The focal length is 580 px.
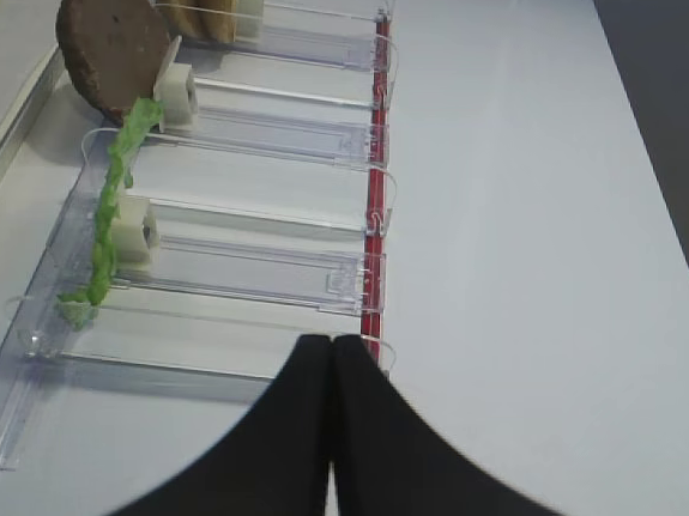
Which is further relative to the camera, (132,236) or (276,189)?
(276,189)

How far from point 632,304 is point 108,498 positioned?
0.30 m

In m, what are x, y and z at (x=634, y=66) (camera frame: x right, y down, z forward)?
(0.298, -0.198, 0.608)

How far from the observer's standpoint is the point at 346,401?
0.295ft

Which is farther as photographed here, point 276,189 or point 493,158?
point 493,158

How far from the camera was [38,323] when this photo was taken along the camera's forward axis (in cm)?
30.2

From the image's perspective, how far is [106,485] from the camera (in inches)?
10.35

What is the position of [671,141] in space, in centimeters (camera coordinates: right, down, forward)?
(35.8, -12.7, 64.8)

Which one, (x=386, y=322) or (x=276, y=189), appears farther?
(x=276, y=189)

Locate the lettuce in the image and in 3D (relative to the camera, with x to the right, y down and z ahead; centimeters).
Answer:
(110, 214), at (-9.4, -1.7, 23.3)

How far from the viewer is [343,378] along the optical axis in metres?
0.10

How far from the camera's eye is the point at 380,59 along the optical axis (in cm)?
46.7

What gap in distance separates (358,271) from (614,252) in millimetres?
168

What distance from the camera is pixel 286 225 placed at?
359 mm

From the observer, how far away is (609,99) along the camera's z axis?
473 mm

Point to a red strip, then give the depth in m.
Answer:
(370, 214), 0.373 m

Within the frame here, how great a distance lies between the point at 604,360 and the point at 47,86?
39.6 cm

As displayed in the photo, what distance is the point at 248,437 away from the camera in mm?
78

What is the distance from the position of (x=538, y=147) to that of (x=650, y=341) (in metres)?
0.16
